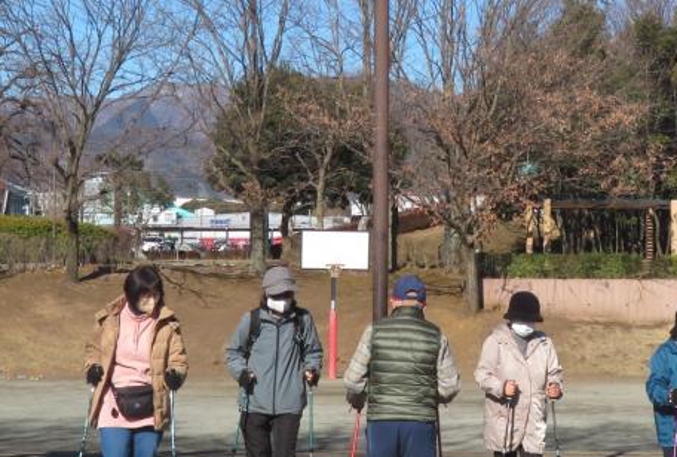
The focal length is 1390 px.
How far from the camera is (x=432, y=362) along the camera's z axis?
808 centimetres

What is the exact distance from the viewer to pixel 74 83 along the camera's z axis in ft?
122

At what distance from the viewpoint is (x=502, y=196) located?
33.6 m

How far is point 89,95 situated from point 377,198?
29.2 m

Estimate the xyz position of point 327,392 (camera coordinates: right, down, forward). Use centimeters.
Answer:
(-20, 299, 2540)

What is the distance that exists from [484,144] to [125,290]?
2487 cm

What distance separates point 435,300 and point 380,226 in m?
26.9

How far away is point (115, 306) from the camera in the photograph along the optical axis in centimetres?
886

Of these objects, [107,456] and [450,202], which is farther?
[450,202]

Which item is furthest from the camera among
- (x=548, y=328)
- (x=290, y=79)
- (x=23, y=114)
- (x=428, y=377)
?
(x=23, y=114)

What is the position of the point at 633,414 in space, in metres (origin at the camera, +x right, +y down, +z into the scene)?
(4.55, 2.88, 21.40)

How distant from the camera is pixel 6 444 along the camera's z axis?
16213 millimetres

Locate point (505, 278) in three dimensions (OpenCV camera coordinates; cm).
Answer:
(416, 124, 3457)

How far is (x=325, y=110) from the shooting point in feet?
123

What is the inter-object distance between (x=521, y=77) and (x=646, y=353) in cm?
717

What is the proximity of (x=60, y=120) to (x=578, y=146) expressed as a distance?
45.1ft

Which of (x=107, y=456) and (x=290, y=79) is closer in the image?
(x=107, y=456)

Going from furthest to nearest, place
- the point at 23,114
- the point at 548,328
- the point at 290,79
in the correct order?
the point at 23,114 → the point at 290,79 → the point at 548,328

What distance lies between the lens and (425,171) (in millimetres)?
34063

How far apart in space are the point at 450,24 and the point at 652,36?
14.0m

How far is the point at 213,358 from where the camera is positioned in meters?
31.4

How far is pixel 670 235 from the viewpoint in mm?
40182
